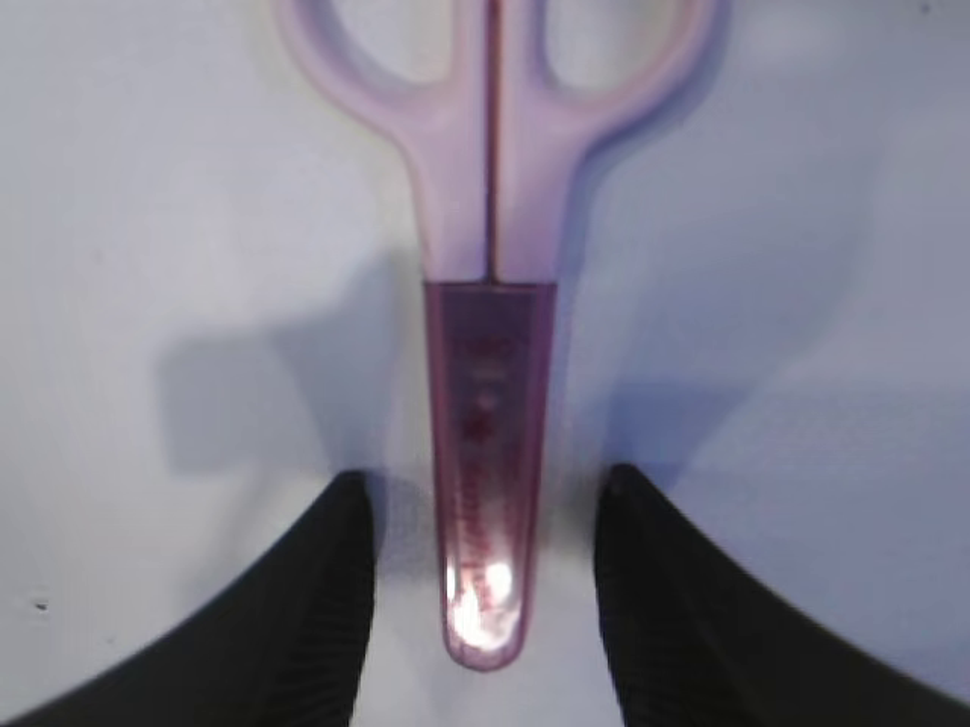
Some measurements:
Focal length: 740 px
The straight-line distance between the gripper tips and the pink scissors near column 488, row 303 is 4 centimeters.
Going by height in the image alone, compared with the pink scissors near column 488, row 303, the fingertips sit lower.
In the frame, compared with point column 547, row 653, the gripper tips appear higher.
